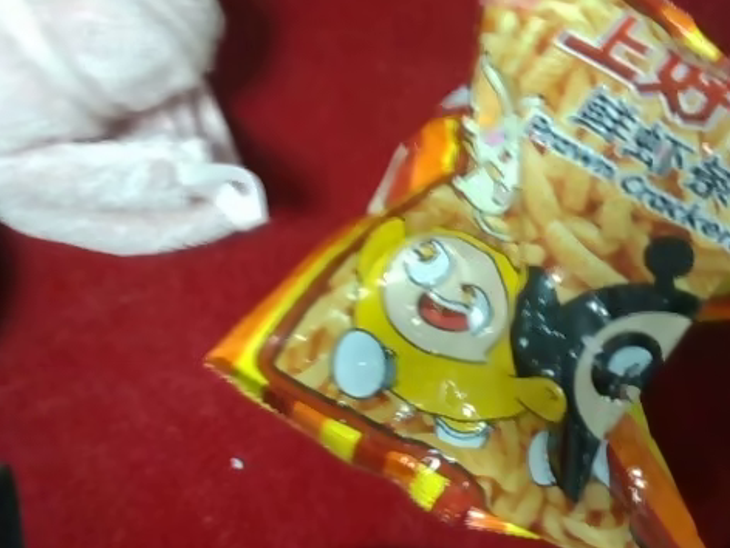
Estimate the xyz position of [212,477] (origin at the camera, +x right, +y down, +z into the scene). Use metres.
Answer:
(-0.053, 0.071, 0.327)

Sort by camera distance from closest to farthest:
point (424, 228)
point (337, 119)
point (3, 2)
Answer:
point (3, 2), point (424, 228), point (337, 119)

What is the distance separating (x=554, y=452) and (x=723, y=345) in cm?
13.6

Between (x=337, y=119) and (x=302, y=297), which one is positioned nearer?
(x=302, y=297)

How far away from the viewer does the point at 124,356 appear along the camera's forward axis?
1.049 ft

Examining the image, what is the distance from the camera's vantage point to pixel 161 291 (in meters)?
0.321

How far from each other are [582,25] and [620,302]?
0.083 m

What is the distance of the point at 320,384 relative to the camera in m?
0.290

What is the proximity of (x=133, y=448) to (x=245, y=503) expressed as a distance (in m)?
0.044

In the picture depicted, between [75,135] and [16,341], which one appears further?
[16,341]

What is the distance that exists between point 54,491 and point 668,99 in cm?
23.1

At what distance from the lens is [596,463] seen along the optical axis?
270mm

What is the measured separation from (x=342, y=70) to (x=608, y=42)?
0.319 ft

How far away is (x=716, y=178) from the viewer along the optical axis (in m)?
0.255

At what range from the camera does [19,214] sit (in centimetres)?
26.6

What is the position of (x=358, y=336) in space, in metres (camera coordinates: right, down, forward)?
(-0.002, 0.019, 0.285)

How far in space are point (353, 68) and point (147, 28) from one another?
0.317 ft

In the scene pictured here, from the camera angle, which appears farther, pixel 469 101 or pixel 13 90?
pixel 469 101

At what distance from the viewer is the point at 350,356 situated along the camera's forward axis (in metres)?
0.287

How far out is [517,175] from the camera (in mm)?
273

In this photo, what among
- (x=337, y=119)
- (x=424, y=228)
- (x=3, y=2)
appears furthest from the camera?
(x=337, y=119)

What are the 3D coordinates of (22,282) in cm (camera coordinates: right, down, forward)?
(-11.3, 0.3, 31.2)

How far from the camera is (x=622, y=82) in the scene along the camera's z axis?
0.870 feet
